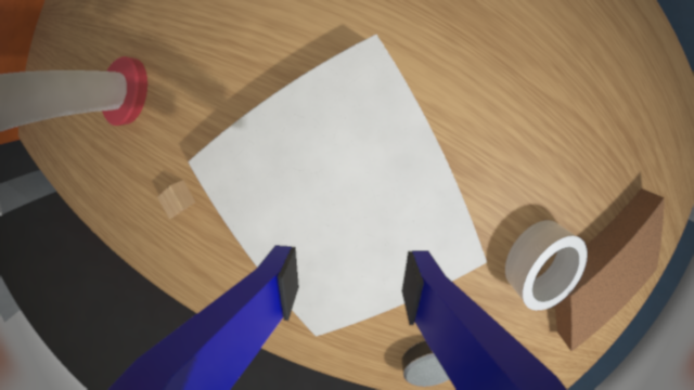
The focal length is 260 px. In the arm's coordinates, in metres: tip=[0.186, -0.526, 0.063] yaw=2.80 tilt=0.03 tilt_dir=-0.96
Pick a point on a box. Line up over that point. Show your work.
Box: pixel (341, 186)
Where the gripper would land: (356, 192)
Error right in the picture ~ -0.013 m
Error up in the picture ~ 0.004 m
Picture right, in the arm's axes = (cos(yaw), sin(yaw)) = (cos(2.80), sin(2.80)) = (-0.942, 0.335)
Picture up, in the arm's axes = (-sin(yaw), cos(yaw)) = (-0.335, -0.942)
Move = error right * picture right + error up * picture up = -0.013 * (-0.942, 0.335) + 0.004 * (-0.335, -0.942) = (0.011, -0.008) m
Goal = tip + move = (0.186, -0.526) + (0.011, -0.008) = (0.197, -0.534) m
Length of the move = sqrt(0.011**2 + (-0.008)**2) = 0.014 m
Lined up before moving (within 0.02 m)? 0.014 < 0.02, so yes
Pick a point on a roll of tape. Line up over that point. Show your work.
Roll of tape: pixel (535, 254)
Where the gripper would land: (356, 192)
Error right in the picture ~ 0.195 m
Error up in the picture ~ -0.058 m
Picture right, in the arm's axes = (cos(yaw), sin(yaw)) = (cos(2.80), sin(2.80)) = (-0.942, 0.335)
Picture up, in the arm's axes = (-sin(yaw), cos(yaw)) = (-0.335, -0.942)
Move = error right * picture right + error up * picture up = 0.195 * (-0.942, 0.335) + (-0.058) * (-0.335, -0.942) = (-0.164, 0.120) m
Goal = tip + move = (0.186, -0.526) + (-0.164, 0.120) = (0.022, -0.406) m
Length of the move = sqrt((-0.164)**2 + 0.120**2) = 0.203 m
Lined up before moving (within 0.02 m)? 0.203 >= 0.02, so no
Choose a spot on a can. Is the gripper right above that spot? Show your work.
Can: pixel (422, 366)
Where the gripper would land: (356, 192)
Error right in the picture ~ 0.098 m
Error up in the picture ~ -0.235 m
Picture right, in the arm's axes = (cos(yaw), sin(yaw)) = (cos(2.80), sin(2.80)) = (-0.942, 0.335)
Picture up, in the arm's axes = (-sin(yaw), cos(yaw)) = (-0.335, -0.942)
Move = error right * picture right + error up * picture up = 0.098 * (-0.942, 0.335) + (-0.235) * (-0.335, -0.942) = (-0.014, 0.254) m
Goal = tip + move = (0.186, -0.526) + (-0.014, 0.254) = (0.172, -0.272) m
Length of the move = sqrt((-0.014)**2 + 0.254**2) = 0.254 m
Lined up (within 0.02 m)? 0.254 >= 0.02, so no
